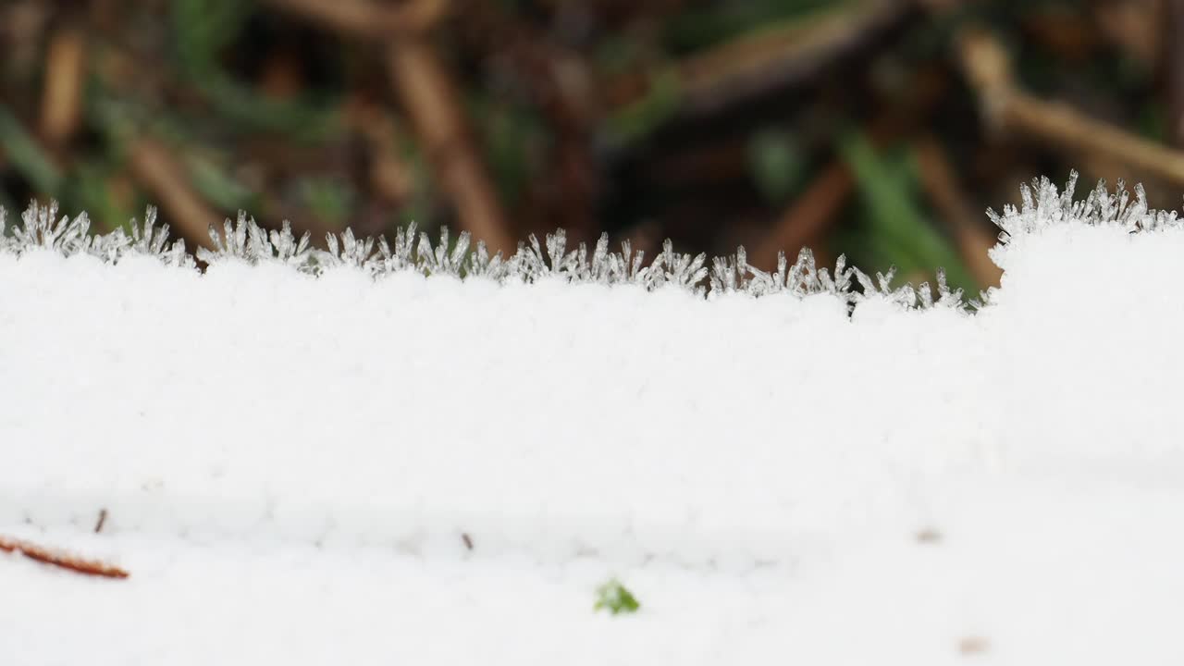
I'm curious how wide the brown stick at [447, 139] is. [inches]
About 0.2 in
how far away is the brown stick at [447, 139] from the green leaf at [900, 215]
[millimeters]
About 46 mm
